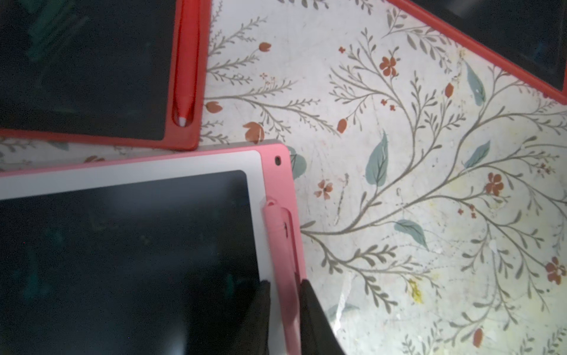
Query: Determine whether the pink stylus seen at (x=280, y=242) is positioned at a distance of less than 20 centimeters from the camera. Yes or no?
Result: Yes
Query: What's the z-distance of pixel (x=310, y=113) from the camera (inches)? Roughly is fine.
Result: The camera is separated from pixel (x=310, y=113) by 5 inches.
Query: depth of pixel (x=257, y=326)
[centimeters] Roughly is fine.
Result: Seen from the camera, pixel (x=257, y=326) lies at a depth of 7 centimeters.
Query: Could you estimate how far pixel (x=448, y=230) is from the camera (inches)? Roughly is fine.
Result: In this image, the depth of pixel (x=448, y=230) is roughly 5 inches.
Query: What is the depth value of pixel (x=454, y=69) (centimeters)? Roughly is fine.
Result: Measured from the camera, pixel (x=454, y=69) is 14 centimeters away.
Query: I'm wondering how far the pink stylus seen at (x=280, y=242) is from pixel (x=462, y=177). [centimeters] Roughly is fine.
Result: Going straight from pixel (x=462, y=177) to the pink stylus seen at (x=280, y=242) covers 13 centimeters.
